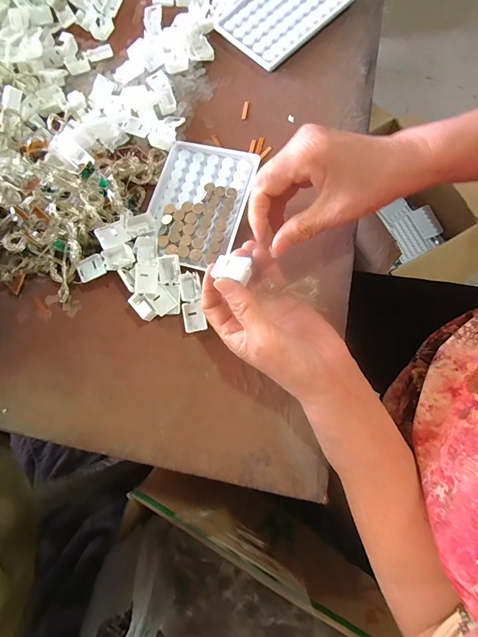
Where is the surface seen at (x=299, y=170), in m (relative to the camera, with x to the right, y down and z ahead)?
(0.039, -0.096, 0.219)

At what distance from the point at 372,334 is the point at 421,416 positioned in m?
0.287

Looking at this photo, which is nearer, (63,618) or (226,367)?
(226,367)

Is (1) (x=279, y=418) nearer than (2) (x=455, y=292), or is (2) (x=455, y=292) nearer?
(1) (x=279, y=418)

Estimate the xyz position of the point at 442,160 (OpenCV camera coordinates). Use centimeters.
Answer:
(13.9, -10.8, 23.1)

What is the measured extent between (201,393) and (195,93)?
12.72 inches

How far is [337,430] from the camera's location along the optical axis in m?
0.248

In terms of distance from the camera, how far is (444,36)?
122.4 centimetres

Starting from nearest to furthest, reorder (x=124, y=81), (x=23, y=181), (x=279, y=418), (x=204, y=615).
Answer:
(x=279, y=418), (x=23, y=181), (x=124, y=81), (x=204, y=615)

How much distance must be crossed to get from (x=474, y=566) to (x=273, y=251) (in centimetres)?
22.8

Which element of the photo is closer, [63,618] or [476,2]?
[63,618]

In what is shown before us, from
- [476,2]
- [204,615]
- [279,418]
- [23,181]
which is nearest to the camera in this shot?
[279,418]

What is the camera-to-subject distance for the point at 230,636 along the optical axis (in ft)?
1.515

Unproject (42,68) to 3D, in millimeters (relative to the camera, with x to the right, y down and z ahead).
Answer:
(-228, -290, 392)

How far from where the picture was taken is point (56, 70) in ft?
1.275

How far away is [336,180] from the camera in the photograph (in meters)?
0.223

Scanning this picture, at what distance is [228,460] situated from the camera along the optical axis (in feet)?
0.928

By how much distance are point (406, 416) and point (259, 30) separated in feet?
1.481

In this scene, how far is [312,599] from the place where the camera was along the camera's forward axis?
17.82 inches

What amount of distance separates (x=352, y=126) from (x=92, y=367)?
0.348m

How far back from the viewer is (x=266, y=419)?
286 mm

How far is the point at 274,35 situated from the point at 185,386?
1.268 ft

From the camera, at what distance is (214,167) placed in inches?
13.51
